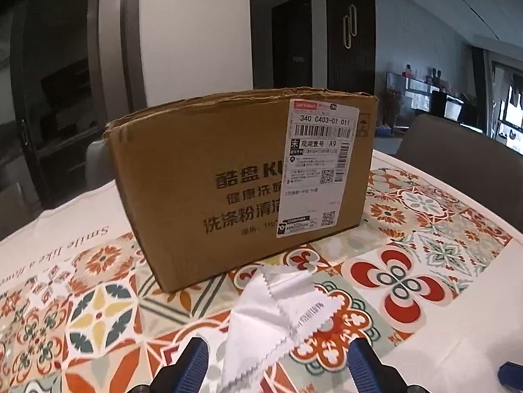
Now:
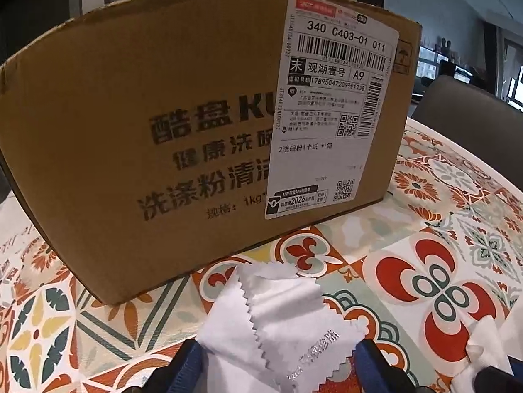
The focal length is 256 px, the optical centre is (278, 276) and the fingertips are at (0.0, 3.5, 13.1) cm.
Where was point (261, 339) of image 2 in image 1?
[276, 306]
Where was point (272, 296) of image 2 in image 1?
[282, 282]
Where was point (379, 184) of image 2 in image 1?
[353, 214]
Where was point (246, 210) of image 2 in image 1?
[265, 231]
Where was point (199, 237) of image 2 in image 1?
[235, 247]
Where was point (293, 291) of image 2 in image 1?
[296, 278]
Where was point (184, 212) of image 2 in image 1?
[229, 230]
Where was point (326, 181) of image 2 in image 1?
[315, 212]
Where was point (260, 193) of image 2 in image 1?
[273, 220]
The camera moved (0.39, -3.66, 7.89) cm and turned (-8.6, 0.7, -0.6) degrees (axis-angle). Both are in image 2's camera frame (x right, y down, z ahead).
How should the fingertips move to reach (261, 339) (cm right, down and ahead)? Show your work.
In image 1: (276, 306)
Lens distortion: small
Corrected for the turn = (276, 306) rotated by (8.6, -0.7, 0.6) degrees = (273, 267)
Shift in y = 267 − 339 = -72 px
Pixels from centre = 267 − 276 = -9 px
Depth = (focal length × move down − pixels from centre × move ahead) ÷ shift = (256 × (-3.66) − (-9) × 7.89) ÷ (-72) = (-936.96 − (-71.01)) ÷ (-72) = -865.95 ÷ (-72) = 12.0 cm
Right of the camera = (x − centre x) × depth ÷ focal length = (261 − 278) × 12.0 ÷ 256 = -0.8 cm
Down from the camera = (y − centre y) × depth ÷ focal length = (339 − 276) × 12.0 ÷ 256 = 3.0 cm
From the fingertips = (right, down, depth) − fingertips = (-0.8, 3.0, 12.0) − (0.0, 3.5, 13.1) = (-0.8, -0.5, -1.1) cm
Is that point where the fingertips would close? yes
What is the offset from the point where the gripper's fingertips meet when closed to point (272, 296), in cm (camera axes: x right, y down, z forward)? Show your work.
In image 1: (282, 282)
Lens distortion: small
Corrected for the turn = (282, 282) rotated by (8.6, -0.7, 0.6) degrees = (279, 243)
Shift in y = 243 − 296 = -53 px
Pixels from centre = 243 − 276 = -33 px
Depth = (focal length × move down − pixels from centre × move ahead) ÷ shift = (256 × (-3.66) − (-33) × 7.89) ÷ (-53) = (-936.96 − (-260.37)) ÷ (-53) = -676.59 ÷ (-53) = 12.8 cm
Right of the camera = (x − centre x) × depth ÷ focal length = (272 − 278) × 12.8 ÷ 256 = -0.3 cm
Down from the camera = (y − centre y) × depth ÷ focal length = (296 − 276) × 12.8 ÷ 256 = 1.0 cm
From the fingertips = (right, down, depth) − fingertips = (-0.3, 1.0, 12.8) − (0.0, 3.5, 13.1) = (-0.3, -2.5, -0.3) cm
Is that point where the fingertips would close? no
